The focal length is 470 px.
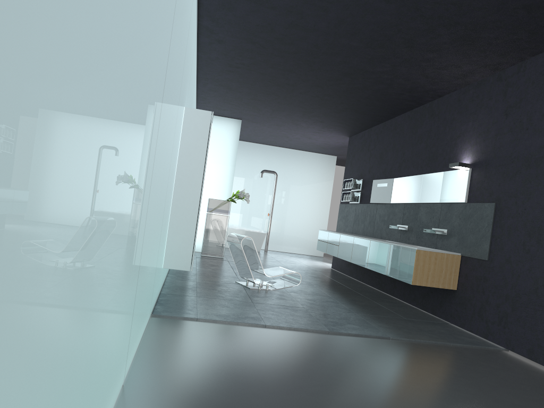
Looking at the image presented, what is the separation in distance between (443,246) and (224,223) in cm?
607

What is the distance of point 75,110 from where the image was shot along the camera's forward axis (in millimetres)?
1148

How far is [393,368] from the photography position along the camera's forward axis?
4.47 meters

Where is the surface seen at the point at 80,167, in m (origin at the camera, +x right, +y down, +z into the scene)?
(-0.52, -0.13, 1.27)

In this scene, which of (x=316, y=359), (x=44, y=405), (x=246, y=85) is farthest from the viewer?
(x=246, y=85)

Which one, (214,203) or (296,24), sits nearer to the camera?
(296,24)

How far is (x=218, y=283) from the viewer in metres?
7.97

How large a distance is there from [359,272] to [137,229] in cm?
899

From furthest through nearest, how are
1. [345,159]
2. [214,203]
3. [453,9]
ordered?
[345,159] > [214,203] > [453,9]

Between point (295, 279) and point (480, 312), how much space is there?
3.14 meters

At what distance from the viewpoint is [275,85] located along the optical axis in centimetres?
915

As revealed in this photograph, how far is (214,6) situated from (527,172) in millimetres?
4486

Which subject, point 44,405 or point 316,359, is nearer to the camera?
point 44,405

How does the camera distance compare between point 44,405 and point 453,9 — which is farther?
point 453,9

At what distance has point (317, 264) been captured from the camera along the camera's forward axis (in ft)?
46.7

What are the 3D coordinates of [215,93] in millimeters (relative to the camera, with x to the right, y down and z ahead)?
(-1260, -2683, 10487)

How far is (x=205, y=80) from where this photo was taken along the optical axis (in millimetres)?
9494

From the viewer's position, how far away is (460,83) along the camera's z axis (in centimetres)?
756

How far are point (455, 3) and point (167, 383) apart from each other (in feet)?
15.5

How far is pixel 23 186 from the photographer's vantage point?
2.87 feet

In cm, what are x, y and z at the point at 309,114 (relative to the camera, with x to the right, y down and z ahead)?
(91, -238, 1125)

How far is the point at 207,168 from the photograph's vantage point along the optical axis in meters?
12.9

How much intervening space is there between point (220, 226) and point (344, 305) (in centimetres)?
541
